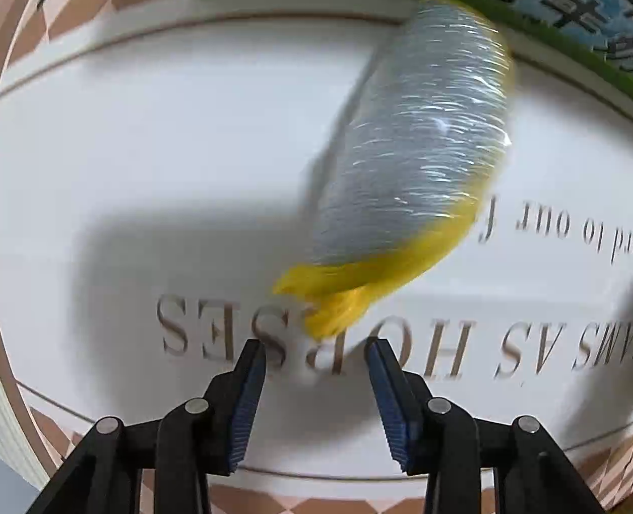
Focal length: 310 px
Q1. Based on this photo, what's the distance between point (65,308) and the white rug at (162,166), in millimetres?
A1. about 95 millimetres

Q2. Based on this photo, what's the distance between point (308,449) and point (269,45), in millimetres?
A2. about 168 millimetres

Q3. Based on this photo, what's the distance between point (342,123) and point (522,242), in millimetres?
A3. about 76 millimetres

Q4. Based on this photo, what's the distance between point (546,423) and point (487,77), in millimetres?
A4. about 164 millimetres

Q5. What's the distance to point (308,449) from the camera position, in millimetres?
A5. about 125 millimetres

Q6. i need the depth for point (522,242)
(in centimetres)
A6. about 9.4 centimetres

